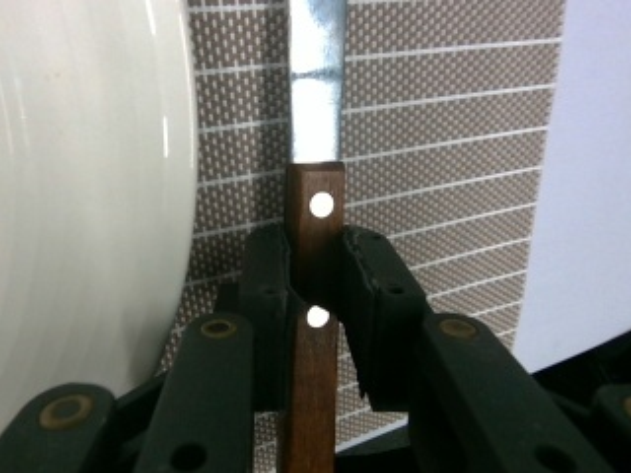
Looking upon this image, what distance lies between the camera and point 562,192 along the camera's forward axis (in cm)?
15.3

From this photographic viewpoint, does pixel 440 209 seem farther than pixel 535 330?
No

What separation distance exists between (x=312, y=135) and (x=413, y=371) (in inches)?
1.83

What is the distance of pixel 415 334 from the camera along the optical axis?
7.4 cm

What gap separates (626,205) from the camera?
171 millimetres

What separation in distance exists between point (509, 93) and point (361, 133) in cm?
5.2

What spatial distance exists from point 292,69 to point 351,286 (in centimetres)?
4.1

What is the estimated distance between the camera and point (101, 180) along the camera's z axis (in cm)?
5.9

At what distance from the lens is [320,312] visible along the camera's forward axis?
8.8 centimetres

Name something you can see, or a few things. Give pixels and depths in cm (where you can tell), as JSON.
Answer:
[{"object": "white plate", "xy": [6, 198]}, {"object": "striped mat", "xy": [438, 129], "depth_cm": 12.3}]

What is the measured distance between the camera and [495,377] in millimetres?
61

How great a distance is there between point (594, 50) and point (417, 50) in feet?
0.230

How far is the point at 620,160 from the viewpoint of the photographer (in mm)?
163

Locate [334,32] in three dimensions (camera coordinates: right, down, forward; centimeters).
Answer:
(0.3, -3.7, 7.8)

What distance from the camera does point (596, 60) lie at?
146 millimetres

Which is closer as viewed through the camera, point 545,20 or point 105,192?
point 105,192

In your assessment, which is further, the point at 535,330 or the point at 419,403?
the point at 535,330

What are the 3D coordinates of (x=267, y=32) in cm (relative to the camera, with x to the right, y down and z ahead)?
(-1.1, -4.6, 9.5)
